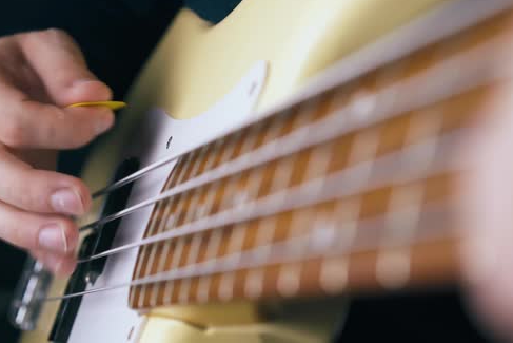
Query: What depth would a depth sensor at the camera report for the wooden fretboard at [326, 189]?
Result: 36.7 cm
